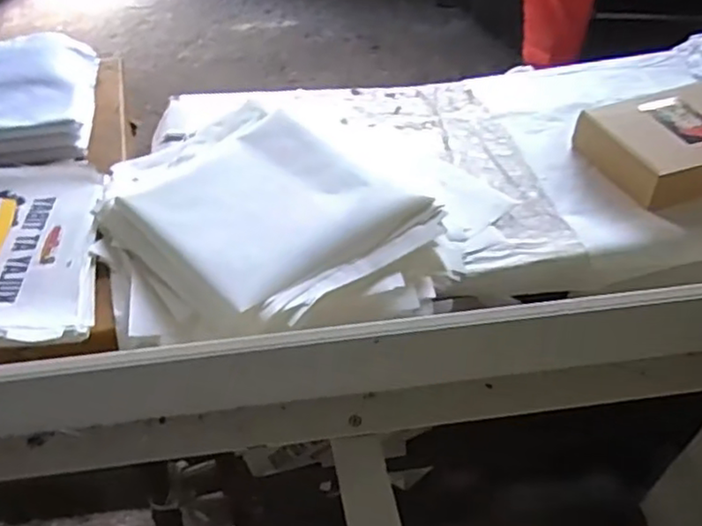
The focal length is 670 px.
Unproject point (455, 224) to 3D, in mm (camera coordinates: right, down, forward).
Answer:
(164, -63, 1084)

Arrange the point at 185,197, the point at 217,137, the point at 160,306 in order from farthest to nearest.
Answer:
the point at 217,137 → the point at 185,197 → the point at 160,306

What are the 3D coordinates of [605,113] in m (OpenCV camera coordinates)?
(0.431, -0.258, 1.184)

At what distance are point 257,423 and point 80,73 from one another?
2.907 ft

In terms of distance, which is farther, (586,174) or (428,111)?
(428,111)

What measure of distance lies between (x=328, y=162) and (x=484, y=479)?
0.843 meters

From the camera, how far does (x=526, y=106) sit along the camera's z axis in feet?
4.529

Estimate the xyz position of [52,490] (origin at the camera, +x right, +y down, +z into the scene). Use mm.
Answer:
(-669, 510, 1447)

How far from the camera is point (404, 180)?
3.805 feet

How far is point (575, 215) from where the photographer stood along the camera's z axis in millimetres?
1106

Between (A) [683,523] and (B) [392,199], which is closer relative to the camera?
(B) [392,199]

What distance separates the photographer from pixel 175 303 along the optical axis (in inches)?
34.50

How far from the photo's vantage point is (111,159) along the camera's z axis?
1110 millimetres

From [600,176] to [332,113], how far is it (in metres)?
0.485

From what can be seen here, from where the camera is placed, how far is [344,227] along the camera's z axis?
92.7 cm

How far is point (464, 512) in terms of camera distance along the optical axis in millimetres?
1471

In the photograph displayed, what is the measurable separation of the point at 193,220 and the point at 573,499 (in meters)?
1.071

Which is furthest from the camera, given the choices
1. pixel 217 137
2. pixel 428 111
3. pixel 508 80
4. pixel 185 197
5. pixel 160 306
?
pixel 508 80

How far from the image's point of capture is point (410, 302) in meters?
0.912

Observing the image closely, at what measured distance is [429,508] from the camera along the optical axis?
1471 millimetres

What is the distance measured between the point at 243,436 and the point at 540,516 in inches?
40.32

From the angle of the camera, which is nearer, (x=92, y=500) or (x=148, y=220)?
(x=148, y=220)

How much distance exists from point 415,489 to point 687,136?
875 mm
